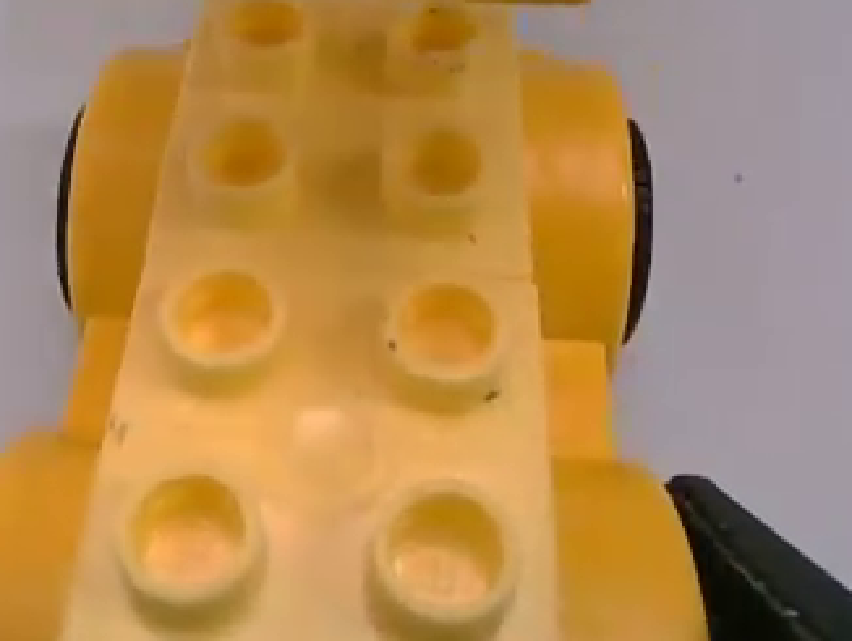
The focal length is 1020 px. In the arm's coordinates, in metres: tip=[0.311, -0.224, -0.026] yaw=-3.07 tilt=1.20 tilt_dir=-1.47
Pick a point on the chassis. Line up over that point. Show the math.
Chassis: at (325, 425)
Spot straight below the gripper: (325, 540)
Offset right in the image ≈ 0.002 m
Offset up in the image ≈ -0.002 m
Image right, in the arm's axes = (cos(yaw), sin(yaw)) = (cos(-3.07), sin(-3.07)) = (-0.997, -0.072)
Image up, in the arm's axes = (-sin(yaw), cos(yaw)) = (0.072, -0.997)
Move = offset right × image right + offset up × image up = 0.002 × (-0.997, -0.072) + (-0.002) × (0.072, -0.997) = (-0.002, 0.002) m
Goal = tip + move = (0.311, -0.224) + (-0.002, 0.002) = (0.309, -0.222) m
Length of the move = √((-0.002)² + 0.002²) = 0.003 m
Already lined up (within 0.02 m)? 0.003 < 0.02, so yes
